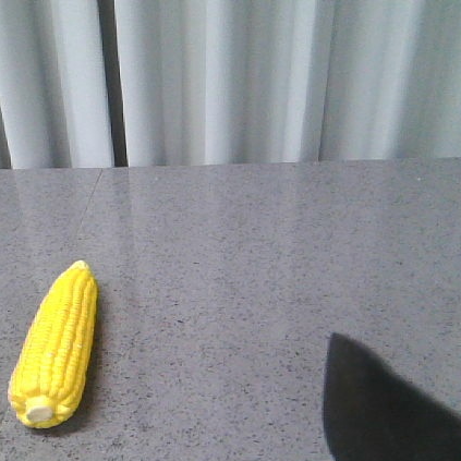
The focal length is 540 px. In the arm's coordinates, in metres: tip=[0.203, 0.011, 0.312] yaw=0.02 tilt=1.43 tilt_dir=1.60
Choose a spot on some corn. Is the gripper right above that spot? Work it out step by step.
Corn: pixel (56, 343)
Going straight down, the gripper lands: below the picture
Gap right in the picture ~ -0.086 m
Gap up in the picture ~ 0.209 m
Picture right, in the arm's axes = (cos(yaw), sin(yaw)) = (cos(0.02), sin(0.02)) = (1.000, 0.020)
Picture up, in the arm's axes = (-sin(yaw), cos(yaw)) = (-0.020, 1.000)
Move = gap right * picture right + gap up * picture up = -0.086 * (1.000, 0.020) + 0.209 * (-0.020, 1.000) = (-0.090, 0.207) m
Goal = tip + move = (0.203, 0.011) + (-0.090, 0.207) = (0.113, 0.218) m
Length of the move = sqrt((-0.090)**2 + 0.207**2) = 0.226 m
Lined up (within 0.02 m)? 0.226 >= 0.02, so no
